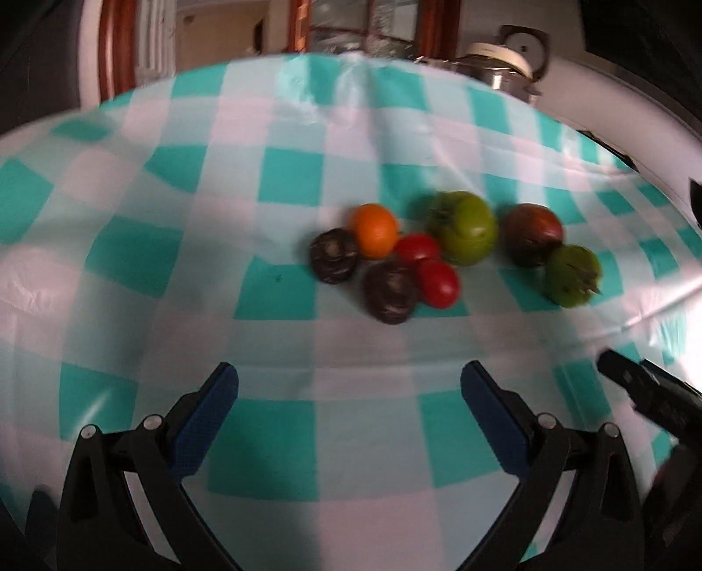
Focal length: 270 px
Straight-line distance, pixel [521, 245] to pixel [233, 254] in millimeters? 254 millimeters
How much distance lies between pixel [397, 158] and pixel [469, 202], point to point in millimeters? 85 millimeters
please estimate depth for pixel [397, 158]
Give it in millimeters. 236 millimeters
